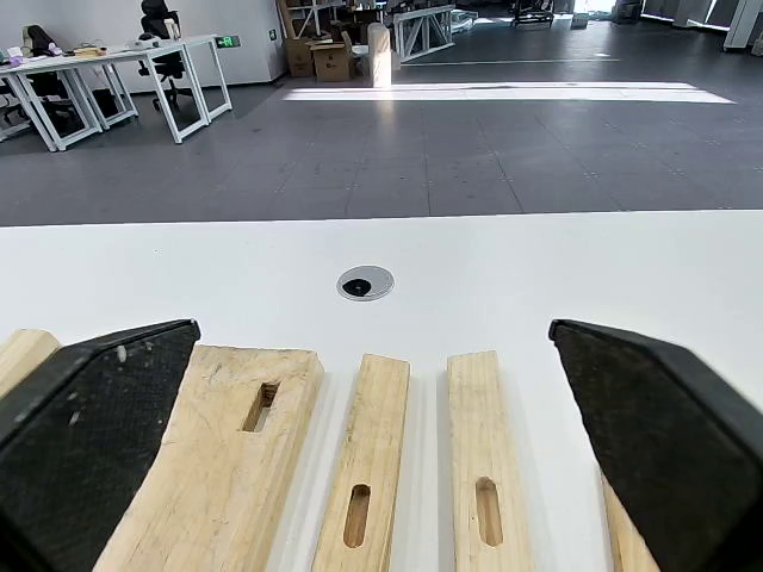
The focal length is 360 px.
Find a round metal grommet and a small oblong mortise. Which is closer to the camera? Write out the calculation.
Round metal grommet: at (364, 283), depth: about 36.8 cm
Small oblong mortise: at (489, 507), depth: about 18.5 cm
Comparison: 18.5 < 36.8
Closer to the camera: small oblong mortise
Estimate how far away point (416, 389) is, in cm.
26.4
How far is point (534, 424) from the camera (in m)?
0.24
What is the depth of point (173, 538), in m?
0.18
